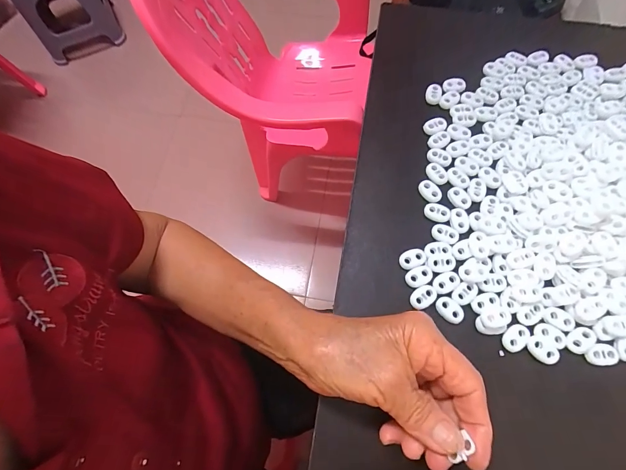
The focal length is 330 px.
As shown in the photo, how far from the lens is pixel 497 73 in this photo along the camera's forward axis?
338 millimetres

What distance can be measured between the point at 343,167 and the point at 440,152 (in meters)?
0.867

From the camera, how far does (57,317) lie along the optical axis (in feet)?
0.657

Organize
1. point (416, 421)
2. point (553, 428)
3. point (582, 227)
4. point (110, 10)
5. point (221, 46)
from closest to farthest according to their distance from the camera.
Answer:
point (416, 421)
point (553, 428)
point (582, 227)
point (221, 46)
point (110, 10)

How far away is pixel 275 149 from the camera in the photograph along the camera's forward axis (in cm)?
96.4

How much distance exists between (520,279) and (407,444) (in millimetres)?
150

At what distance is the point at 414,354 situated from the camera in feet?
0.621

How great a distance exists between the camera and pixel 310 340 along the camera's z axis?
19.8 cm

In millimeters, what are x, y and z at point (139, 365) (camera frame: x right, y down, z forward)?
(-128, 96, 245)

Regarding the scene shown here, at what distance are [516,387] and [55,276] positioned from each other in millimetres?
322

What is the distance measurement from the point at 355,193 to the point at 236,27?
78.0 cm

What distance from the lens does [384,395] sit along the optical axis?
0.594 ft

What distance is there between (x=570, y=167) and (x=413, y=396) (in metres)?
0.237

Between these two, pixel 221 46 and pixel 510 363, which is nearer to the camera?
pixel 510 363

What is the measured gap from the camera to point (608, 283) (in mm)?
256

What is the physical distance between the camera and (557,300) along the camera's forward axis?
25.7 cm

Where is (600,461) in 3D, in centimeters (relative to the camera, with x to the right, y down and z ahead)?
(19.7, 15.6, 22.7)

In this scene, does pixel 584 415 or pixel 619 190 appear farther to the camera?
pixel 619 190

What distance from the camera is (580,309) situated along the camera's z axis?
0.827ft

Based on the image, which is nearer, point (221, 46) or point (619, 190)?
point (619, 190)

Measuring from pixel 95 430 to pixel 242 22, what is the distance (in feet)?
3.250

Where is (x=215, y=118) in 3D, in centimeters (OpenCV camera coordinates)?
(-46.5, -55.8, 159.7)

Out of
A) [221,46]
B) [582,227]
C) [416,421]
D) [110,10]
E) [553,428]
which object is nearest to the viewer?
[416,421]
